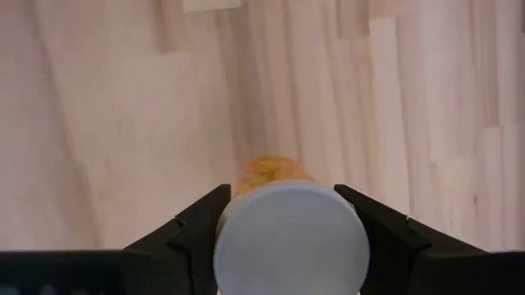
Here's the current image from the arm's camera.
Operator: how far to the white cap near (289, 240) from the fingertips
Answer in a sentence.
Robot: Right now, the white cap near (289, 240) is 37 millimeters from the gripper tips.
